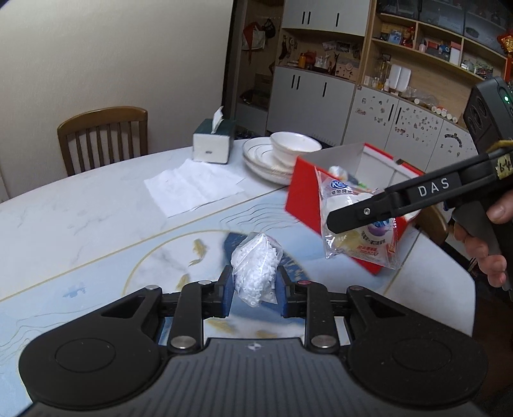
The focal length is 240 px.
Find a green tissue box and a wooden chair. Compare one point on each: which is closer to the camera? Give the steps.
Green tissue box: pixel (213, 143), depth ~ 53.3 cm
Wooden chair: pixel (107, 117), depth ~ 88.6 cm
Compare the depths: 53.3 < 88.6
Closer to the camera: green tissue box
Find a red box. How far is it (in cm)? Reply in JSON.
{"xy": [305, 192], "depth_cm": 39.4}
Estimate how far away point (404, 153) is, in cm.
162.7
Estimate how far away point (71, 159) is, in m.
0.868
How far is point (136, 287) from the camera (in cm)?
26.8
